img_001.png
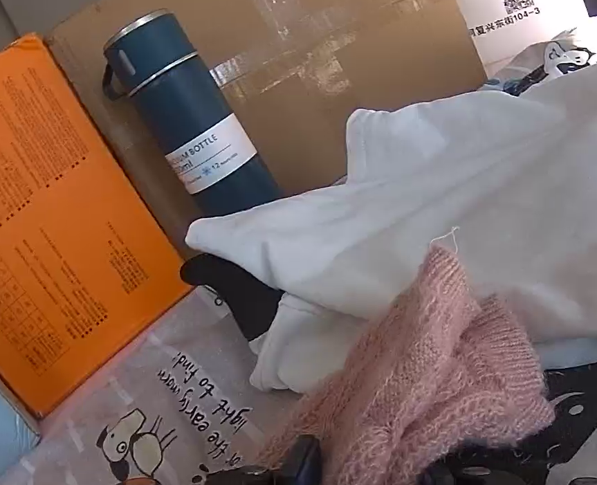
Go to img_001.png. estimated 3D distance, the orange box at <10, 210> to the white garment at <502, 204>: 37 cm.
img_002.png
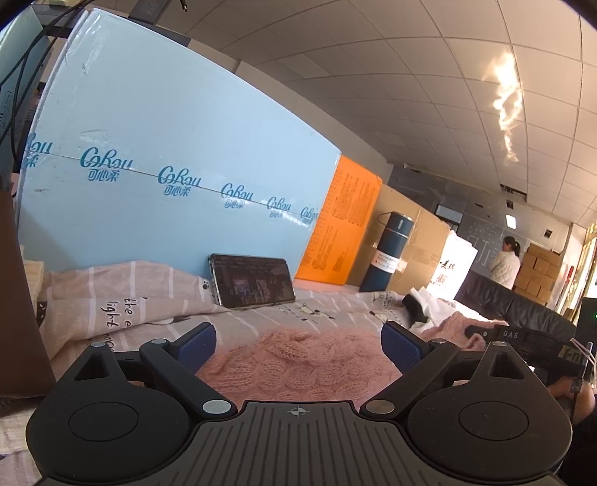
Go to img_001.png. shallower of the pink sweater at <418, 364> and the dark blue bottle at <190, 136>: The pink sweater.
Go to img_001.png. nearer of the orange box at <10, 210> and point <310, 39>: The orange box at <10, 210>.
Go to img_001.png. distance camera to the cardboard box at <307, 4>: 48 cm.
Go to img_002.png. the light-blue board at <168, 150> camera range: 24 cm.
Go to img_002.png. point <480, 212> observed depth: 522 cm.
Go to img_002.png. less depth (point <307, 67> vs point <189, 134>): Point <189, 134>.
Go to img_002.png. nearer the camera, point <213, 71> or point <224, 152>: Point <213, 71>.
